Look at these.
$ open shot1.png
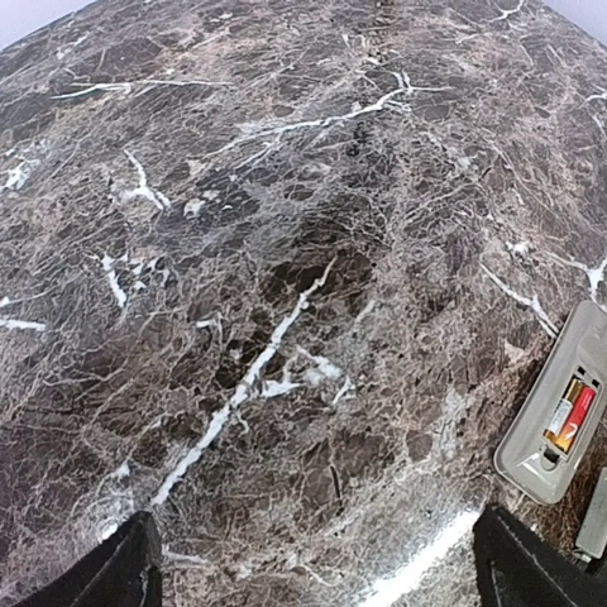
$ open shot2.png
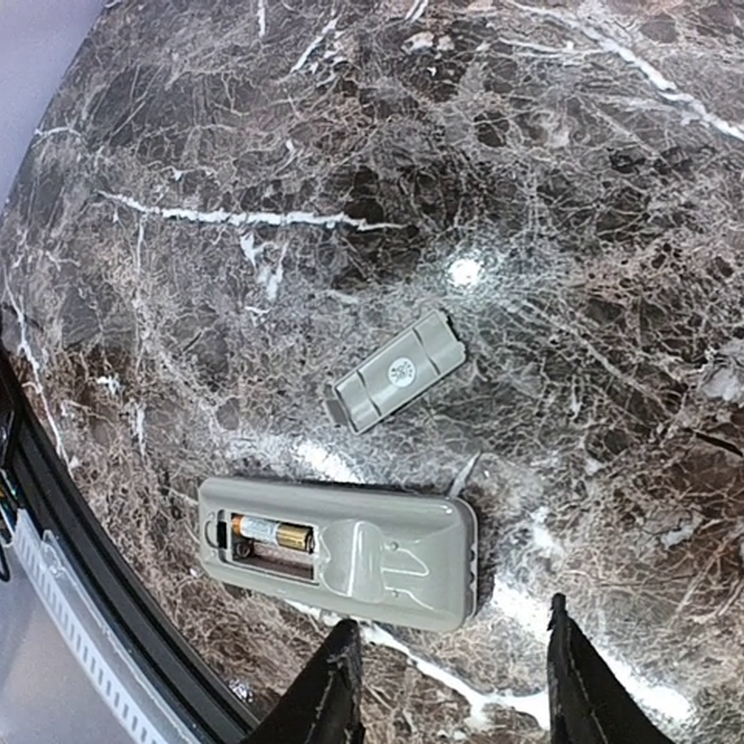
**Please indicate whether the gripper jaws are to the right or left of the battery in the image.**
right

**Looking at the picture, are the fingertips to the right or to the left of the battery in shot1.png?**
left

